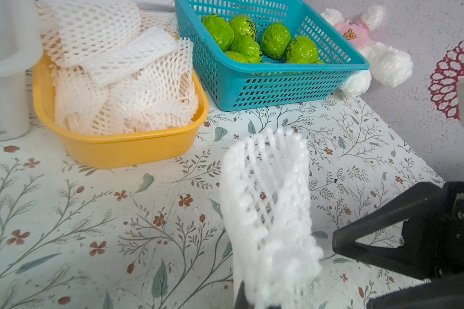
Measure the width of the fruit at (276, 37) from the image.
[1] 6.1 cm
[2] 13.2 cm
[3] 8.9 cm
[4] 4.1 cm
[1]
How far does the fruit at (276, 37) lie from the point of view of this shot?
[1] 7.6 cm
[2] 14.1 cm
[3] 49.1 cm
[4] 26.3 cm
[3]
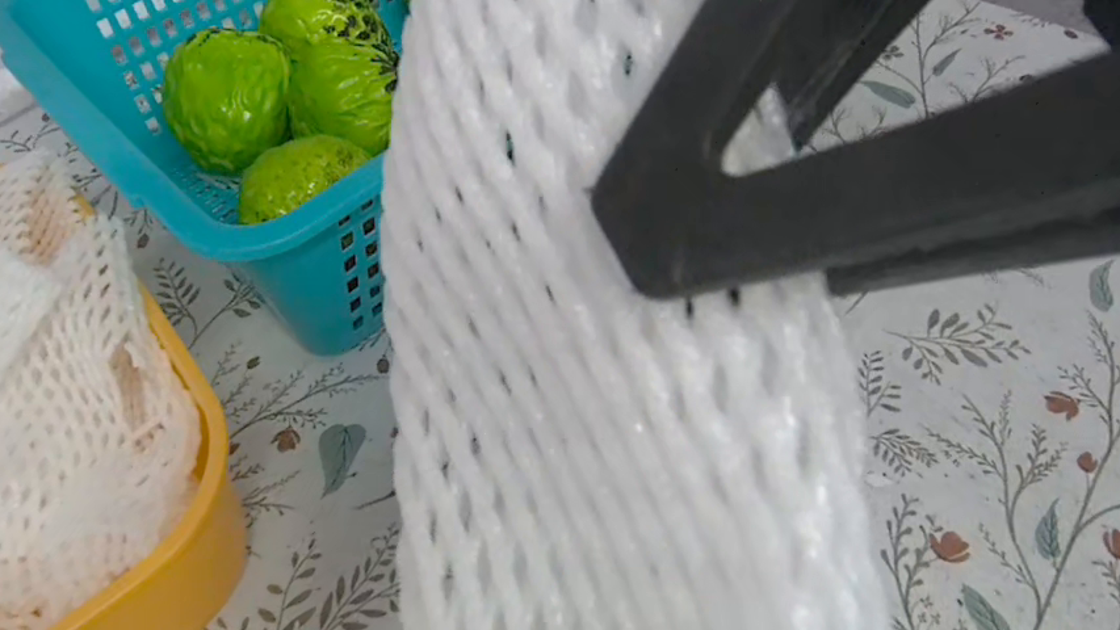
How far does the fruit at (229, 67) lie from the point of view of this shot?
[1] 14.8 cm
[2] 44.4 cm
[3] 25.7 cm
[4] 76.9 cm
[2]
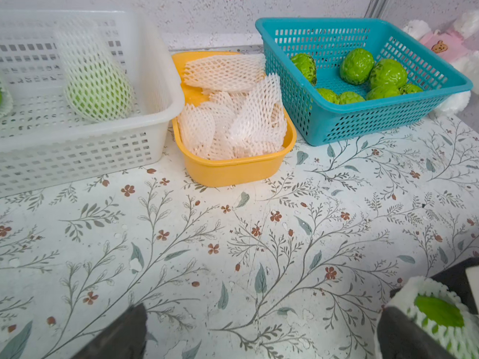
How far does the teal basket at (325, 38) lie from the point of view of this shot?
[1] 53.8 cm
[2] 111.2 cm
[1]
